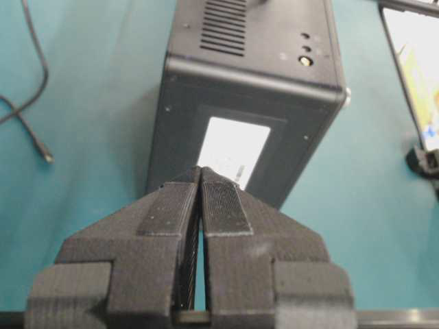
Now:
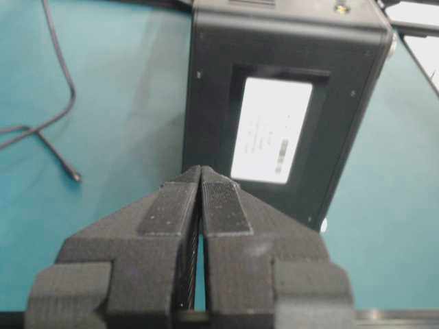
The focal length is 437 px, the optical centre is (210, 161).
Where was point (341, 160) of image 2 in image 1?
[291, 183]
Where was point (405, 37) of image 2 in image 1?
[384, 9]
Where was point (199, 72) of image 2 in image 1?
[168, 108]
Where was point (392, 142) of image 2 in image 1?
[349, 135]
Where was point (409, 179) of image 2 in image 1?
[358, 176]
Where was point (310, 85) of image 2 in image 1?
[268, 128]
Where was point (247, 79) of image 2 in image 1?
[211, 118]
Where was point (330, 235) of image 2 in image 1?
hidden
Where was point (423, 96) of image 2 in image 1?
[388, 84]
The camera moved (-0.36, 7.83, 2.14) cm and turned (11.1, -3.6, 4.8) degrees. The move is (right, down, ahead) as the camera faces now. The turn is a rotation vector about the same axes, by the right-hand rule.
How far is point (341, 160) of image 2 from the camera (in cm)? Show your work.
In image 1: (291, 183)
Lens distortion: small
Corrected for the turn = (291, 183) rotated by (-11.1, 3.6, -4.8) degrees = (328, 262)
Shift in y = 262 − 160 = 102 px
Pixels from centre = 262 − 161 = 101 px
Depth = (focal length × move down − pixels from centre × move ahead) / shift = (437 × 7.83 − 101 × 2.14) / 102 = (3421.71 − 216.14) / 102 = 3205.57 / 102 = 31.4 cm
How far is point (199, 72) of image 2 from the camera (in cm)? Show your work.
In image 1: (168, 108)
Lens distortion: small
Corrected for the turn = (168, 108) rotated by (-11.1, 3.6, -4.8) degrees = (195, 195)
Shift in y = 195 − 72 = 123 px
Pixels from centre = 195 − 161 = 34 px
Depth = (focal length × move down − pixels from centre × move ahead) / shift = (437 × 7.83 − 34 × 2.14) / 123 = (3421.71 − 72.76) / 123 = 3348.95 / 123 = 27.2 cm
